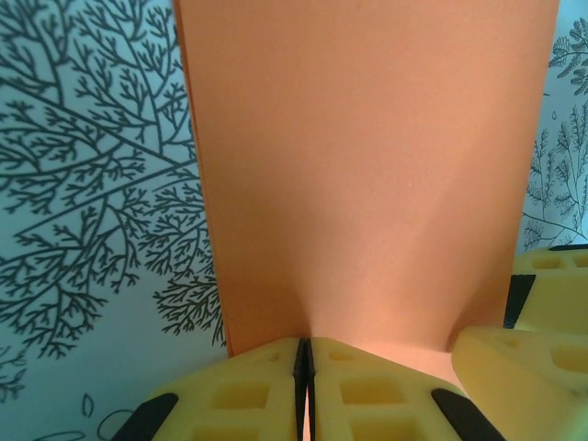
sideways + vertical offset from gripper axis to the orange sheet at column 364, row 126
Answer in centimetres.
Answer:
right: 1.3 centimeters and up: 5.6 centimeters
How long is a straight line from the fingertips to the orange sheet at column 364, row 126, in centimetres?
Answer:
5.9 centimeters
